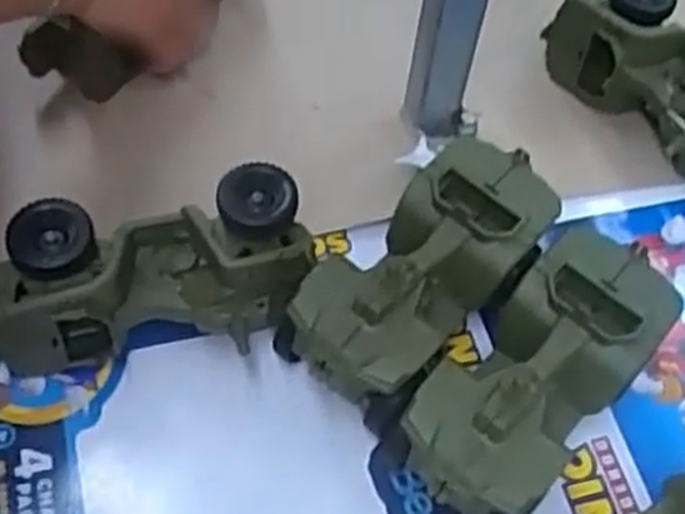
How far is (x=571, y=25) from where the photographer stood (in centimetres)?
66.4

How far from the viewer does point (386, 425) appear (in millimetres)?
518

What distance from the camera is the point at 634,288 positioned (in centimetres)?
53.2

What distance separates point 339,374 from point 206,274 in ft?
0.30

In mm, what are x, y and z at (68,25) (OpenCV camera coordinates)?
(-176, -148, 616)

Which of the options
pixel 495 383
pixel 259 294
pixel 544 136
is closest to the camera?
pixel 495 383

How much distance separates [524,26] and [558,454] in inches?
16.22

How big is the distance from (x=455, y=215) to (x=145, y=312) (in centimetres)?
18.1

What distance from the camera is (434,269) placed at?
0.55 meters

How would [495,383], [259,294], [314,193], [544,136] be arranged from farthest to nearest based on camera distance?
[544,136] → [314,193] → [259,294] → [495,383]

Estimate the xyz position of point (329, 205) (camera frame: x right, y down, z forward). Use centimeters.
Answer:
(-0.8, -3.2, 61.0)

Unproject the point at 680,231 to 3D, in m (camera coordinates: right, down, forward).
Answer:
(0.224, -0.017, 0.641)

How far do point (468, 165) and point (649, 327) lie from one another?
13.6 cm

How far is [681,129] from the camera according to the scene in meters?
0.62

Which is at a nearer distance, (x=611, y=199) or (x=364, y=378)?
(x=364, y=378)

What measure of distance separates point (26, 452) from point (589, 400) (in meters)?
0.31

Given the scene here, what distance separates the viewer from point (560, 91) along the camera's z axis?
2.294 feet

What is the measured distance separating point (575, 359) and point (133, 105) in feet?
1.15

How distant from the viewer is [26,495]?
0.52m

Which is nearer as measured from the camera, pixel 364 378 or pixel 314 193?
pixel 364 378

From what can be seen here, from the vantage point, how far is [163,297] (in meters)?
0.53

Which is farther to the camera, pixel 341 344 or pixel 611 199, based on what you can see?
pixel 611 199

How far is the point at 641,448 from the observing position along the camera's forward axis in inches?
21.82
